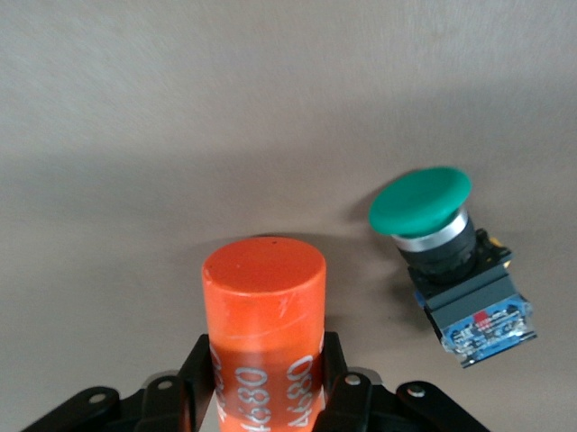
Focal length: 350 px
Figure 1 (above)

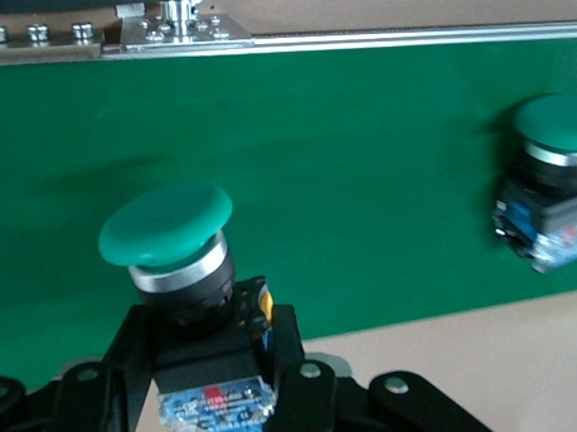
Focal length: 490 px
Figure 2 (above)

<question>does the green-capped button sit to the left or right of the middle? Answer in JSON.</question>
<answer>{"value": "left"}</answer>
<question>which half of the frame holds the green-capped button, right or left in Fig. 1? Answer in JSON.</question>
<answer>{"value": "right"}</answer>
